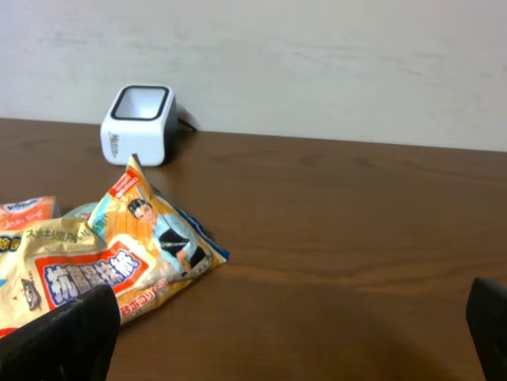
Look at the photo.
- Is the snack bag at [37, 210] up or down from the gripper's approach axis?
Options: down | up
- down
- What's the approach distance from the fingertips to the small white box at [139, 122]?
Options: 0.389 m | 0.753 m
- 0.389 m
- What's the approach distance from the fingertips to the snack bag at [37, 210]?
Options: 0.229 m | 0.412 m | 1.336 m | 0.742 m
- 0.229 m
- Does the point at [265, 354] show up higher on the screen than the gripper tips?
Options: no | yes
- no
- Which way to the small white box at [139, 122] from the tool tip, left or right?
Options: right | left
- left
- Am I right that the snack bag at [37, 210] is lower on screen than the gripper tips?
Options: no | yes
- no
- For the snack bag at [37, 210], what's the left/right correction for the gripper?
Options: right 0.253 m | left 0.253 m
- left 0.253 m
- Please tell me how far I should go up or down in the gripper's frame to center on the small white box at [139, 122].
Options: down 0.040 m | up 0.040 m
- down 0.040 m
